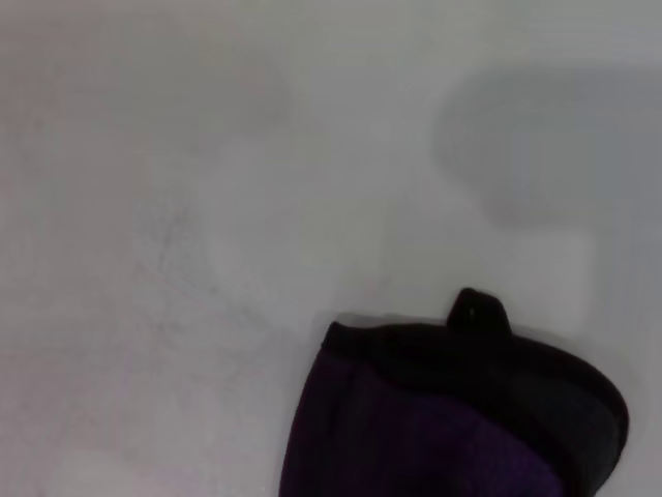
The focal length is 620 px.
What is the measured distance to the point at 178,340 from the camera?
8.41 inches

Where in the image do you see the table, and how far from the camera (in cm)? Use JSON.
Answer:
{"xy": [207, 207], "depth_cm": 20.9}

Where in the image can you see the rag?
[434, 425]

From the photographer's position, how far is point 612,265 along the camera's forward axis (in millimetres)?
205

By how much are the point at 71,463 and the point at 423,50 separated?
7.20 inches

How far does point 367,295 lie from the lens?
0.691 ft

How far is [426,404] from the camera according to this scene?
0.194 m

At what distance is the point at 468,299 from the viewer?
8.20 inches

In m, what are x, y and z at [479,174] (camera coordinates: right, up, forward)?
(0.046, 0.025, 0.205)

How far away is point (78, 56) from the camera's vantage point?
8.08 inches

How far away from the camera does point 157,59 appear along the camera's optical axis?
0.202m

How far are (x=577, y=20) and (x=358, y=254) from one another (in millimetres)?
103

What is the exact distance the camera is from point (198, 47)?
20.2 centimetres

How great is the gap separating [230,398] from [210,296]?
36mm

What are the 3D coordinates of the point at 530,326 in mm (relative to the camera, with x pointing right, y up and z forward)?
(64, -25, 209)

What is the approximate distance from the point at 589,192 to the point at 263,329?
0.116 meters
